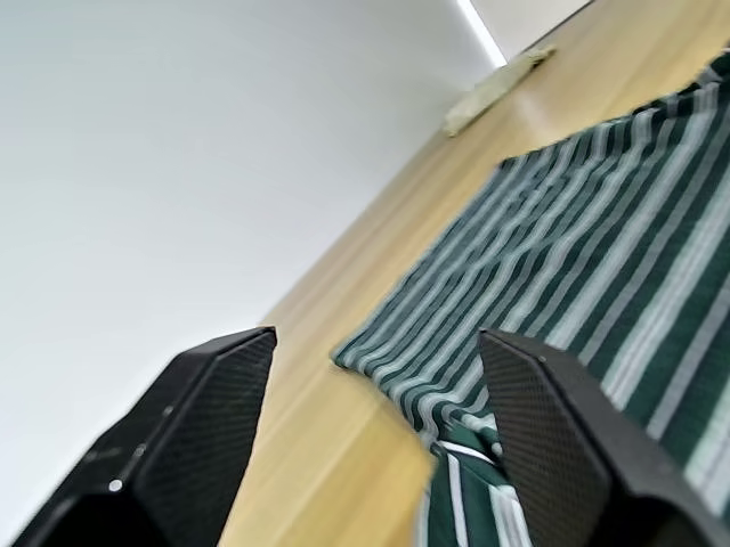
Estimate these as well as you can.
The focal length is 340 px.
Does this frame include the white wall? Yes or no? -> Yes.
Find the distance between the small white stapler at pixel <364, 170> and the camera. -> I can't tell, because I don't see any small white stapler.
